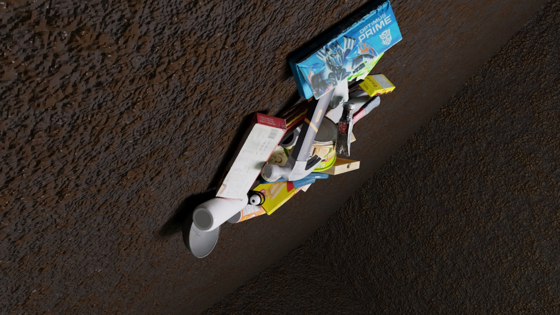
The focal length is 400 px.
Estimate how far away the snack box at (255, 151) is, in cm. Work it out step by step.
Edges: (273, 116), (230, 198)
Physical size parallel to the image plane ≈ 21.7 cm
Apparent size = √((273 − 230)² + (198 − 116)²) = 93 px
Distance = focal length × physical size ÷ apparent size = 400 × 21.7 ÷ 93 = 93.3 cm
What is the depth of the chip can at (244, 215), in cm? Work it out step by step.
Edges: (227, 220), (263, 208)
Physical size parallel to the image plane ≈ 12.2 cm
Apparent size = √((263 − 227)² + (220 − 208)²) = 38 px
Distance = focal length × physical size ÷ apparent size = 400 × 12.2 ÷ 38 = 128.4 cm
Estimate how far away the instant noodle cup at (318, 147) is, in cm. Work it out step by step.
Edges: (287, 155), (331, 120)
Physical size parallel to the image plane ≈ 14.8 cm
Apparent size = √((331 − 287)² + (155 − 120)²) = 56 px
Distance = focal length × physical size ÷ apparent size = 400 × 14.8 ÷ 56 = 105.7 cm
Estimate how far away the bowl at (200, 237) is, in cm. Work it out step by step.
Edges: (182, 228), (215, 245)
Physical size parallel to the image plane ≈ 9.9 cm
Apparent size = √((215 − 182)² + (245 − 228)²) = 37 px
Distance = focal length × physical size ÷ apparent size = 400 × 9.9 ÷ 37 = 107.0 cm
